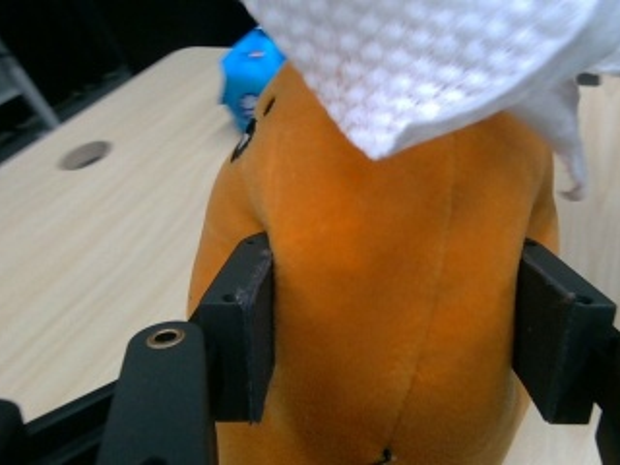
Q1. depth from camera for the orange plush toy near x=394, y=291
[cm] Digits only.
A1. 8.0

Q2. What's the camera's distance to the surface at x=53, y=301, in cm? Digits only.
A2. 29.8

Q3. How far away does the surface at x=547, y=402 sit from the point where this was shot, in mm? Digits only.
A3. 73

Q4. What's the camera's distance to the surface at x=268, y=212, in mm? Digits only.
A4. 91

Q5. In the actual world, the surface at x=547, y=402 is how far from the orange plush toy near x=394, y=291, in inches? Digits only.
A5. 1.4

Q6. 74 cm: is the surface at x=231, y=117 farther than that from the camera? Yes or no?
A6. No.

